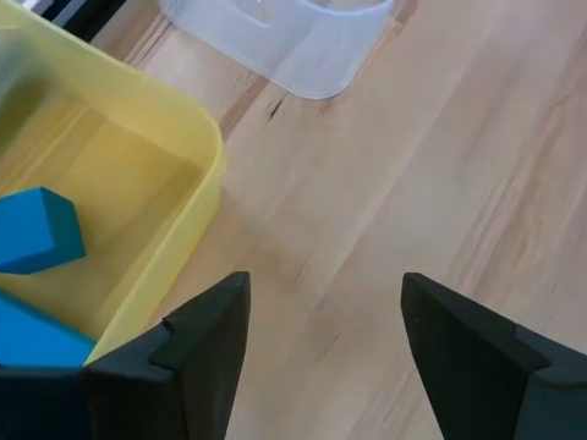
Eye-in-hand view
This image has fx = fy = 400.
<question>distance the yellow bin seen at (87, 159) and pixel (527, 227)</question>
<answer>The segment joining the yellow bin seen at (87, 159) and pixel (527, 227) has a length of 23.2 cm.</answer>
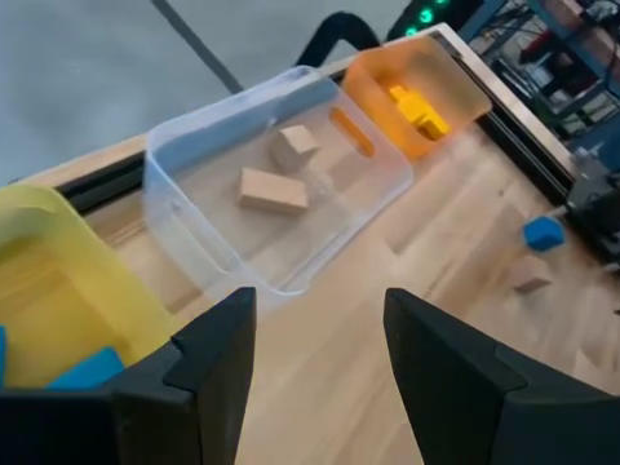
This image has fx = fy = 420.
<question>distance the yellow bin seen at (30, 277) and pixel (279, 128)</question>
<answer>The segment joining the yellow bin seen at (30, 277) and pixel (279, 128) has a length of 25.3 cm.</answer>
